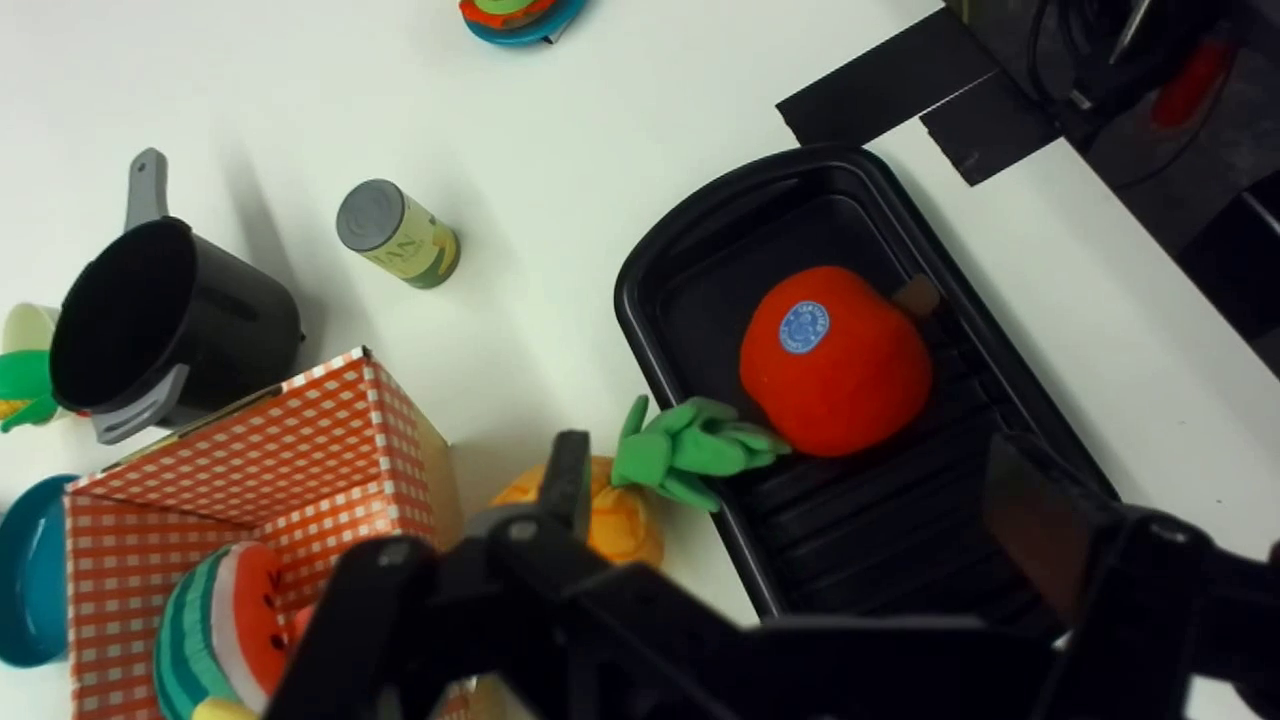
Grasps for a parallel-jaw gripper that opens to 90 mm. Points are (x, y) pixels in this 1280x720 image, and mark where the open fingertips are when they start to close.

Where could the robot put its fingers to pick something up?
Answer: [[369, 281], [433, 192]]

